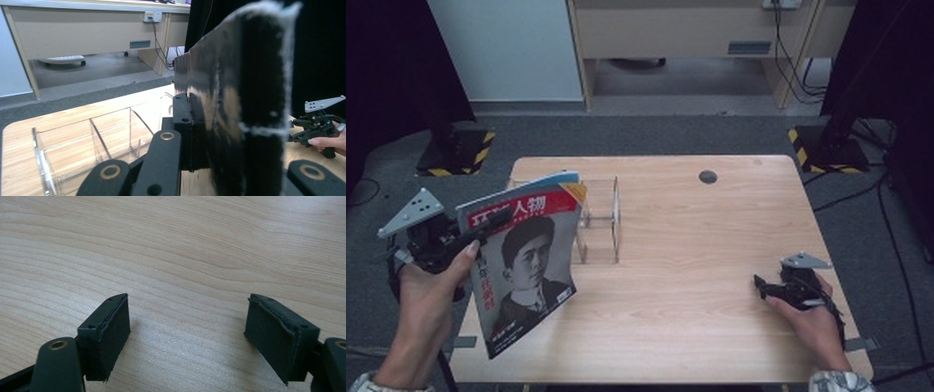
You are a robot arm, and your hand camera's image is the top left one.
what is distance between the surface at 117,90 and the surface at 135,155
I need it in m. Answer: Approx. 1.33 meters.
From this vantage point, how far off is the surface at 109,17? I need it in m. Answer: Approx. 1.40 meters.
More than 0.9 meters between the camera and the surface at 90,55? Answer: Yes.
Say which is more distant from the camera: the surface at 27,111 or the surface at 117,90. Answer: The surface at 117,90.
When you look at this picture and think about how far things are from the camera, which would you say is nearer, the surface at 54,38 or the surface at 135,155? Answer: The surface at 135,155.
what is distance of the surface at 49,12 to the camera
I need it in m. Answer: Approx. 1.17 meters.
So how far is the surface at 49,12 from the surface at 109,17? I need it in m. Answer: Approx. 0.40 meters.
